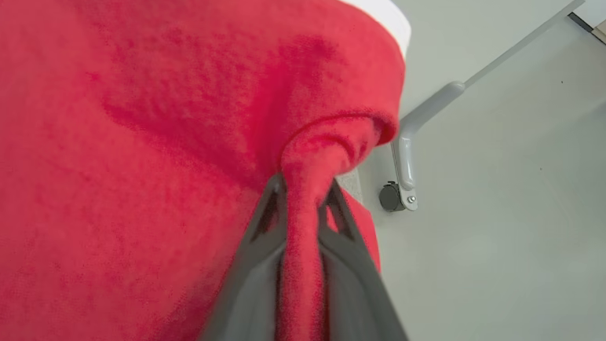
Give an estimate of the distance between the surface at (444,22) and the surface at (523,7).
11.6 centimetres
Work out how far the surface at (457,44) is from the surface at (509,1).
9.9 centimetres
Let me know the depth of the surface at (444,22).
63.9 centimetres
depth of the surface at (509,1)
59.4 centimetres
i need the depth for the surface at (523,7)
59.9 centimetres
Range to the surface at (457,44)?
66.3 centimetres
camera to the surface at (424,10) distance pls
62.4 centimetres
Depth reading at the surface at (454,15)?
62.8 centimetres
